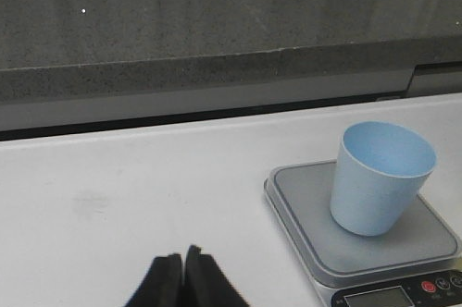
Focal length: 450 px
What's the physical length of the cup @ <386, 161>?

roughly 9.9 cm

